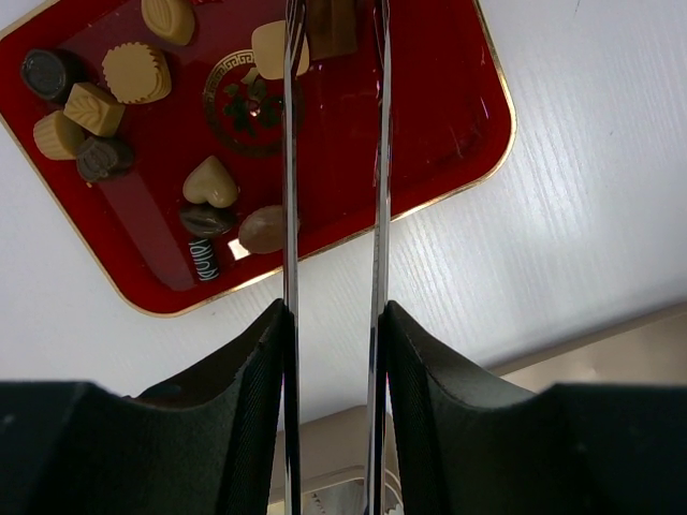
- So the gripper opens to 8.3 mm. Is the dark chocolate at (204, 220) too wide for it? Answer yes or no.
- yes
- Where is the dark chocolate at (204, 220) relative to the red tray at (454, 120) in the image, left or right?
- left
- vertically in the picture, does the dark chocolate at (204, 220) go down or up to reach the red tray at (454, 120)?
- up
